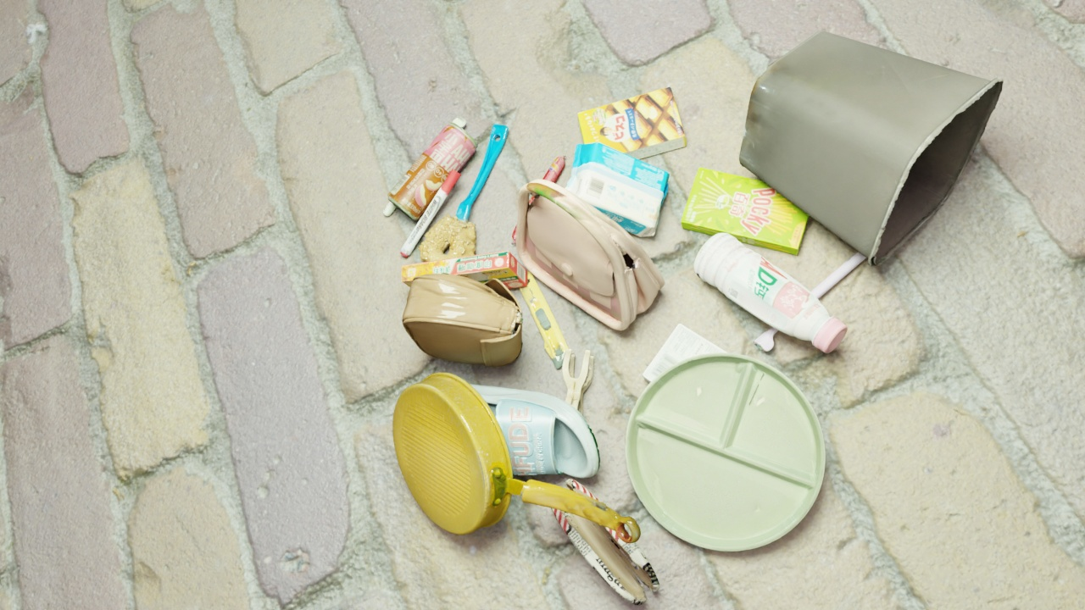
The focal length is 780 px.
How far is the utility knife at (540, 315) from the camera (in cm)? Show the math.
Edges: (526, 272), (563, 358)
Physical size across the view ≈ 12.7 cm
Size in the image = √((563 − 526)² + (358 − 272)²) = 94 px
Depth = focal length × physical size ÷ size in the image = 780 × 12.7 ÷ 94 = 105.4 cm
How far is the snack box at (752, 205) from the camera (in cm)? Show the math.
Edges: (688, 196), (806, 224)
Physical size across the view ≈ 16.1 cm
Size in the image = √((806 − 688)² + (224 − 196)²) = 121 px
Depth = focal length × physical size ÷ size in the image = 780 × 16.1 ÷ 121 = 103.8 cm
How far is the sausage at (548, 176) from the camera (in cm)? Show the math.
Edges: (564, 156), (511, 240)
Physical size across the view ≈ 14.2 cm
Size in the image = √((564 − 511)² + (240 − 156)²) = 99 px
Depth = focal length × physical size ÷ size in the image = 780 × 14.2 ÷ 99 = 111.9 cm
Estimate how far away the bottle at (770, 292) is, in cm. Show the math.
Edges: (698, 250), (844, 336)
Physical size across the view ≈ 20.7 cm
Size in the image = √((844 − 698)² + (336 − 250)²) = 169 px
Depth = focal length × physical size ÷ size in the image = 780 × 20.7 ÷ 169 = 95.5 cm
